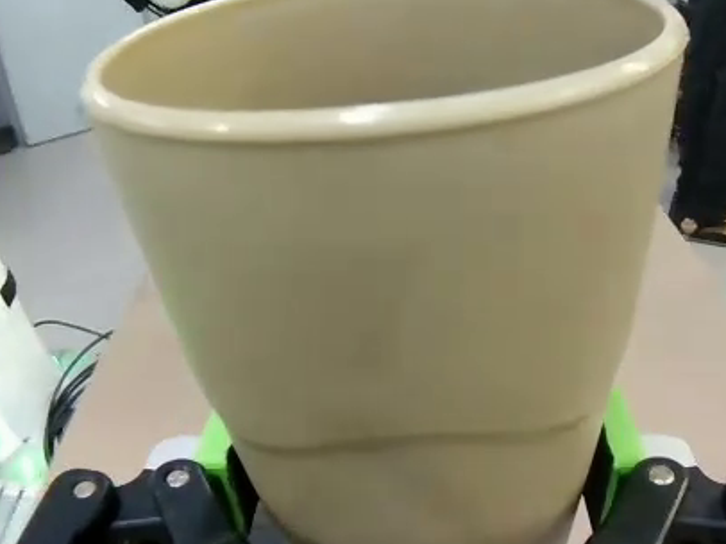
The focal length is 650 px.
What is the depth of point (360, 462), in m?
0.083
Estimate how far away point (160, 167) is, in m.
0.061
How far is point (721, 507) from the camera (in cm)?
8.9
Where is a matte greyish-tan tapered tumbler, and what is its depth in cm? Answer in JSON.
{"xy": [397, 258], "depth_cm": 6.2}
